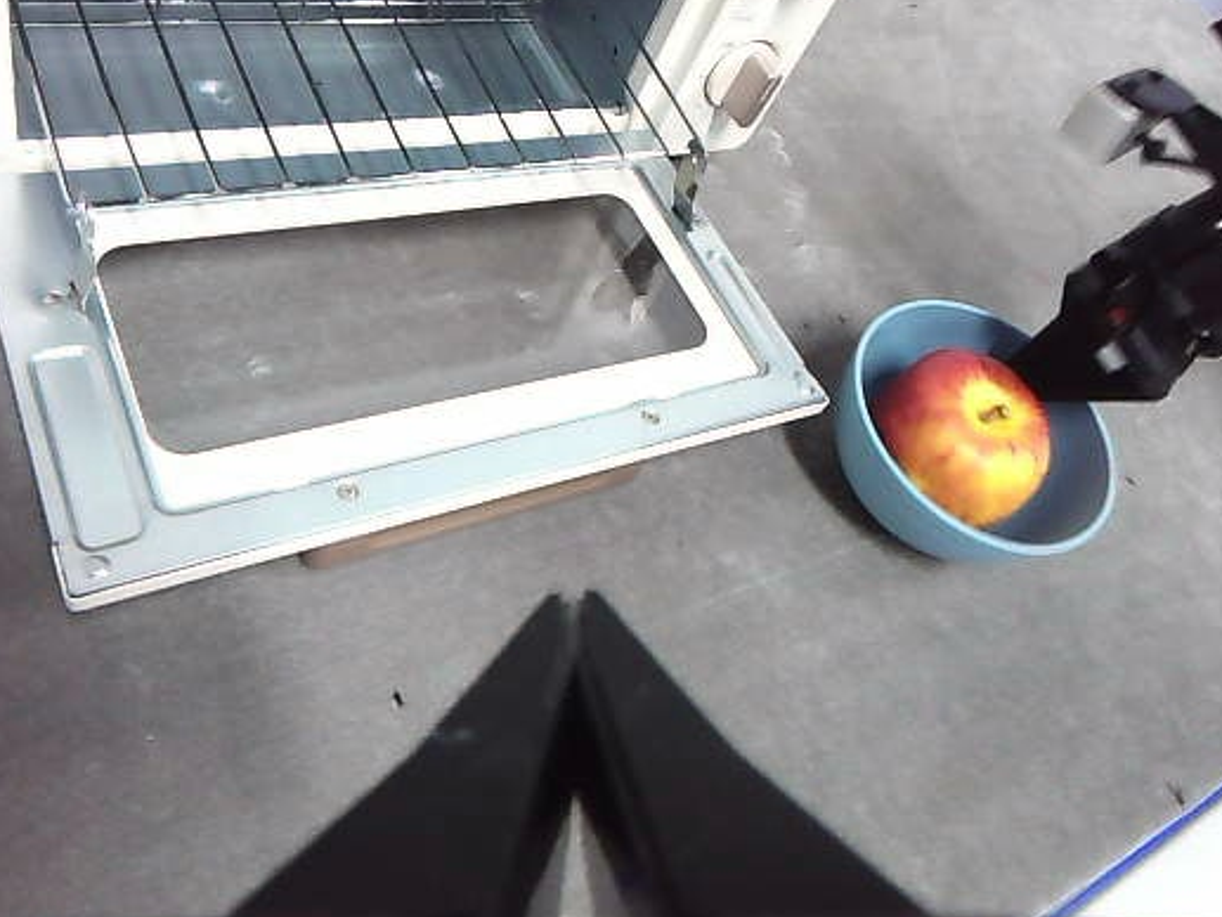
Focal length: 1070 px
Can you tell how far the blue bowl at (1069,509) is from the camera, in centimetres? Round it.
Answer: 46 centimetres
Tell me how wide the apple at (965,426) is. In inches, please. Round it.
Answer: 3 inches
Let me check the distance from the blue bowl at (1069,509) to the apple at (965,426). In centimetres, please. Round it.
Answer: 6 centimetres
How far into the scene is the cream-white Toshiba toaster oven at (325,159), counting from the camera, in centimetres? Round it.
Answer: 43 centimetres
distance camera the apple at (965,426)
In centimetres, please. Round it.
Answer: 44 centimetres
